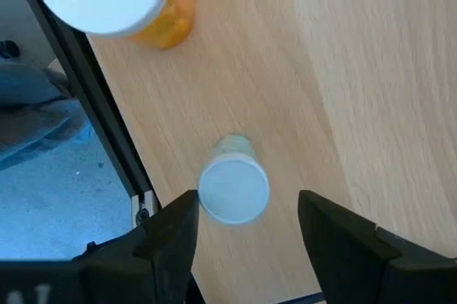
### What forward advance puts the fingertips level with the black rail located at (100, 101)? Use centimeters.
The forward offset of the black rail located at (100, 101) from the gripper's fingertips along the gripper's pointing direction is 8.9 centimeters.

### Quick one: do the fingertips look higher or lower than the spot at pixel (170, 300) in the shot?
The fingertips are higher in the shot.

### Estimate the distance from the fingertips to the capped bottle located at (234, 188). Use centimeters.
The capped bottle located at (234, 188) is located 1.5 centimeters from the end effector's fingertips.

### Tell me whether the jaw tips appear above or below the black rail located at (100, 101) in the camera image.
In the camera image, the jaw tips are below the black rail located at (100, 101).

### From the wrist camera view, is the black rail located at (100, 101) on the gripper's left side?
Yes

